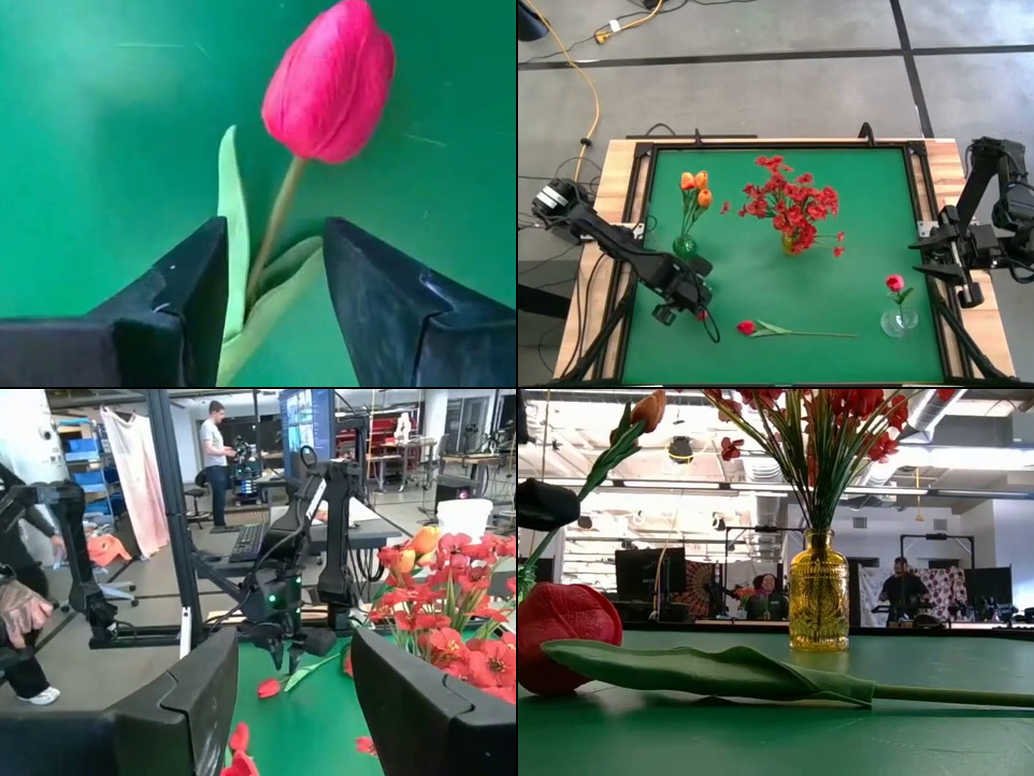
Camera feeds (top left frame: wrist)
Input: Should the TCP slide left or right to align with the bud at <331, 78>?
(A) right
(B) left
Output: (A)
